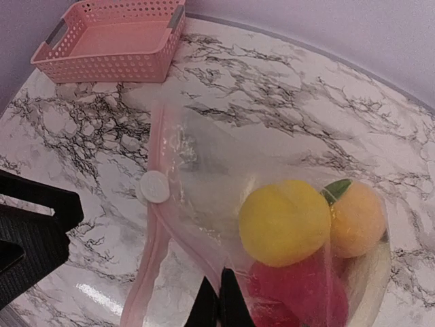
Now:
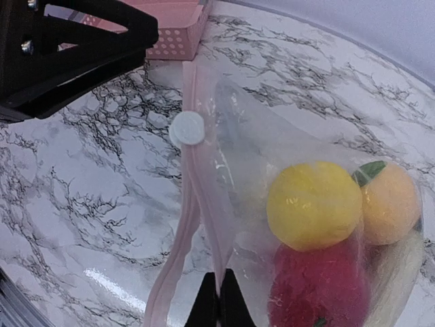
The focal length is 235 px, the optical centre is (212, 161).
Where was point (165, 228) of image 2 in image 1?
[139, 246]
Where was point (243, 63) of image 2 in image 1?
[213, 83]
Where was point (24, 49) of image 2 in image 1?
moved
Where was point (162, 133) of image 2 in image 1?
[134, 156]
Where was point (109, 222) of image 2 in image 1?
[89, 241]
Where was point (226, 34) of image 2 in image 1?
[197, 53]
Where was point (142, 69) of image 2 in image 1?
[116, 91]
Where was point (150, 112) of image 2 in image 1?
[123, 135]
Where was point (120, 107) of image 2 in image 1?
[96, 130]
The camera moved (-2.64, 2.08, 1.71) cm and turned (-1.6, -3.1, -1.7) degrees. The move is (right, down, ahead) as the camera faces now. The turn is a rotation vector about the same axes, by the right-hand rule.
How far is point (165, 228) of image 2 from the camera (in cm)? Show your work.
Same point in image 1: (139, 246)
Lens distortion: too large to triangulate
Depth ≈ 29.2 cm
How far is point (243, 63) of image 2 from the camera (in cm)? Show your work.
Same point in image 1: (213, 83)
Lens distortion: too large to triangulate
Depth ≈ 37.6 cm
